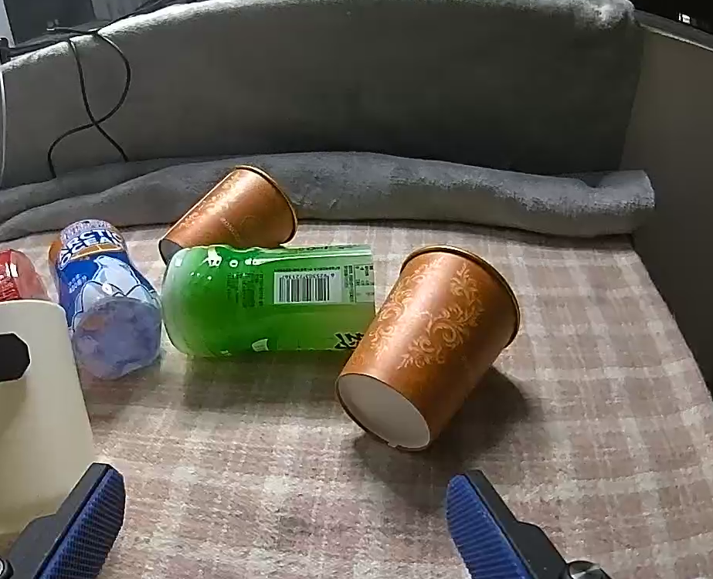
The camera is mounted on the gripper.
what is distance of the green bottle at <270, 299> to the camera
[A] 0.065 m
[B] 0.123 m
[C] 0.233 m
C

Tell me the distance from the viewpoint to the cup at <11, 415>.
[A] 0.238 m
[B] 0.410 m
[C] 0.138 m
[D] 0.707 m
C

What distance separates the point at <148, 220> from the camera?
[A] 0.398 m
[B] 0.101 m
[C] 0.159 m
[D] 0.252 m
A

Tell which is farther away: the point at <559, 434> or the grey rolled blanket at <354, 187>.
[A] the grey rolled blanket at <354, 187>
[B] the point at <559, 434>
A

